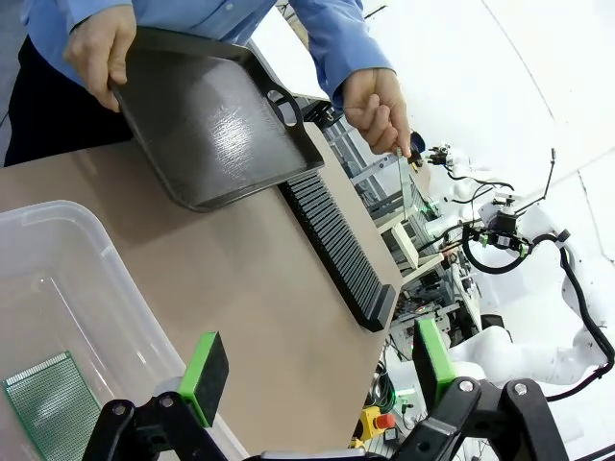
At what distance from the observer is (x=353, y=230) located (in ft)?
3.038

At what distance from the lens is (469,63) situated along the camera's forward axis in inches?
134.17

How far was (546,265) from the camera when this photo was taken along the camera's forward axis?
11.017 feet

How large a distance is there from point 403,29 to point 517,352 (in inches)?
153.57

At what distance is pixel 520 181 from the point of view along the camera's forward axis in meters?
3.656

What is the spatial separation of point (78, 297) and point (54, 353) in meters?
0.060

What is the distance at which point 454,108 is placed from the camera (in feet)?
11.983

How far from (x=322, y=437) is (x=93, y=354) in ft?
1.220

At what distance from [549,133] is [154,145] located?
441.6cm

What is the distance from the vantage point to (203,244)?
474 millimetres

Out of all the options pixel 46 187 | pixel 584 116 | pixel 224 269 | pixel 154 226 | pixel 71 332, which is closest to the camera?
pixel 71 332

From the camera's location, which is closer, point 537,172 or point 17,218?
point 17,218

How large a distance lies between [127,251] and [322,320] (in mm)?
386

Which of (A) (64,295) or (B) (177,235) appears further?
(B) (177,235)

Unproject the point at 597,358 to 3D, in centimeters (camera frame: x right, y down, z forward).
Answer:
(78.5, 33.3, 66.3)

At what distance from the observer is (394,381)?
97.4cm

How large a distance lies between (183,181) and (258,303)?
0.735ft

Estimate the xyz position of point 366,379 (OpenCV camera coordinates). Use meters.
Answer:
(0.121, 0.296, 0.669)

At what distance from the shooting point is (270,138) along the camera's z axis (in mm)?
595

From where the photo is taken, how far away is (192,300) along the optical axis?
417mm

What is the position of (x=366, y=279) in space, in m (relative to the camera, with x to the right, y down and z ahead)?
(0.143, 0.105, 0.831)

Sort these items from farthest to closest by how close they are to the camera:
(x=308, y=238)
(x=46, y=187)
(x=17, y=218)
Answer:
(x=308, y=238), (x=46, y=187), (x=17, y=218)

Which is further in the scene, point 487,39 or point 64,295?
point 487,39
